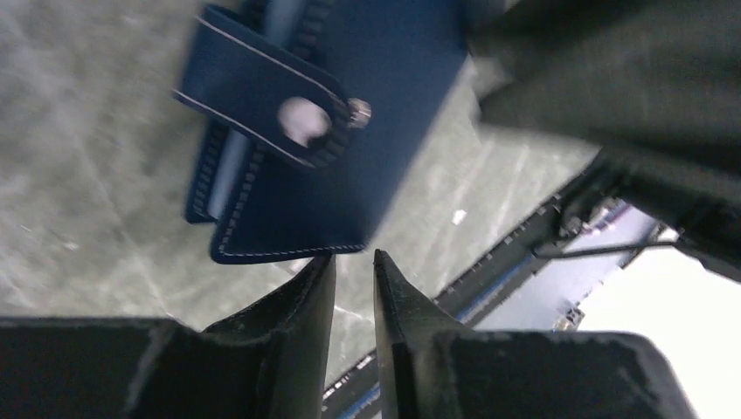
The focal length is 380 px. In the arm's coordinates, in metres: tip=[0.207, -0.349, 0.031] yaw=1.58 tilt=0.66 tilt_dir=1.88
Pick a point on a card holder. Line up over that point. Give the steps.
Card holder: at (371, 67)
Where the gripper would land: (354, 255)
Offset right in the image ≈ 0.003 m
Offset up in the image ≈ 0.076 m
Image right, in the arm's axes = (cos(yaw), sin(yaw)) = (cos(1.58), sin(1.58)) = (-0.009, 1.000)
Image up, in the arm's axes = (-sin(yaw), cos(yaw)) = (-1.000, -0.009)
Move = offset right × image right + offset up × image up = 0.003 × (-0.009, 1.000) + 0.076 × (-1.000, -0.009) = (-0.076, 0.002) m
Target = tip + move = (0.207, -0.349) + (-0.076, 0.002) = (0.131, -0.347) m
Length of the move = √((-0.076)² + 0.002²) = 0.076 m
Already lined up (within 0.02 m)? 0.076 ≥ 0.02, so no
